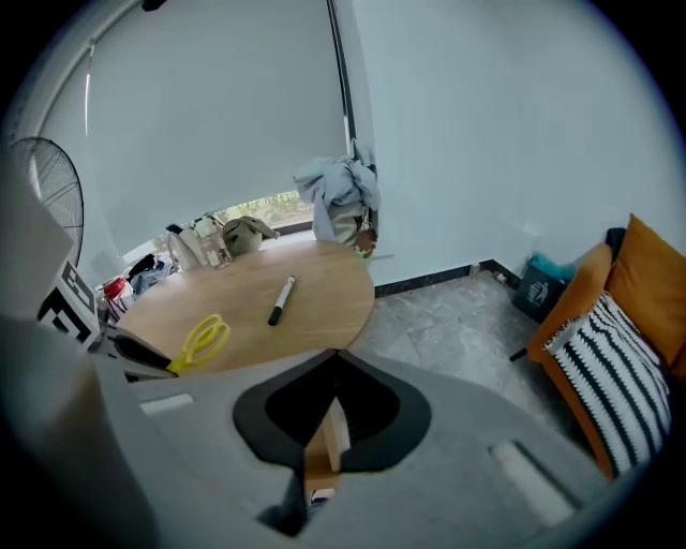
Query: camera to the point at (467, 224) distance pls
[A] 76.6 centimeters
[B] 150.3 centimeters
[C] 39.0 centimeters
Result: [A]
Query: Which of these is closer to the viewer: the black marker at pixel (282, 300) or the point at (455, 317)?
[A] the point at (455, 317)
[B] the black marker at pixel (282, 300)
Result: [B]
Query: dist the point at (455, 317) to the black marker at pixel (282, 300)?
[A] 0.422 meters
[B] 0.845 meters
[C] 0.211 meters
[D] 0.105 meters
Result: [B]
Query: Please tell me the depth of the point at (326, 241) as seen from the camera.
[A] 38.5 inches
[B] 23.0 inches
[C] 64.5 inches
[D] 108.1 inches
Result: [B]
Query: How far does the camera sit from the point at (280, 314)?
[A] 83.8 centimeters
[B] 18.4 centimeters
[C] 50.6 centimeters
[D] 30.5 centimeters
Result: [D]
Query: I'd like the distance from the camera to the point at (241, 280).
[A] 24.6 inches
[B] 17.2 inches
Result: [B]
